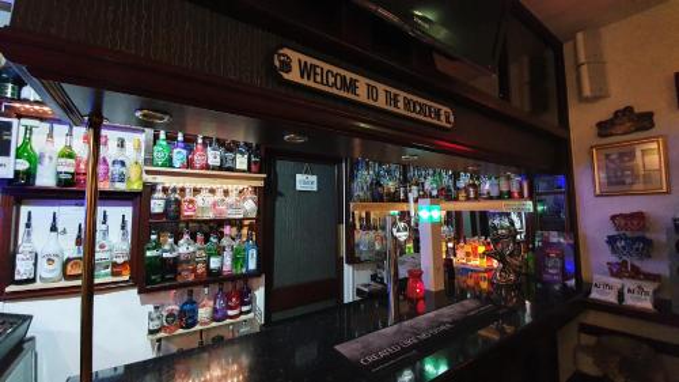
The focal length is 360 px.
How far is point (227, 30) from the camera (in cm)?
95.8
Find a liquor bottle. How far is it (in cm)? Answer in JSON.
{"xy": [26, 257], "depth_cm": 193.7}
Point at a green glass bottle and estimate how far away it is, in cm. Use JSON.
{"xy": [26, 161], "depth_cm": 191.9}
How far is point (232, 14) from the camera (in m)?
0.962
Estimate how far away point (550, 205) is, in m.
2.371
